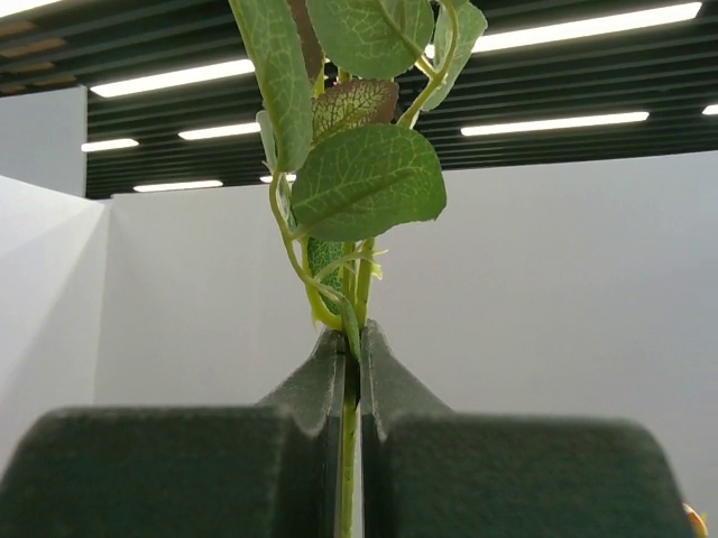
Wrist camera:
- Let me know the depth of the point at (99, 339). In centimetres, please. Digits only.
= 94.1
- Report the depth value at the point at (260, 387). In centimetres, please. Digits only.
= 79.5
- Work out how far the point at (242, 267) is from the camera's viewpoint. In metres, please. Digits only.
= 0.823
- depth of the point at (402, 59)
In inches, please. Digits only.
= 4.2
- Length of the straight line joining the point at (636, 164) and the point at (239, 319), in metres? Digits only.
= 0.684
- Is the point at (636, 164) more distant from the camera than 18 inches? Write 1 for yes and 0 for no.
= 1
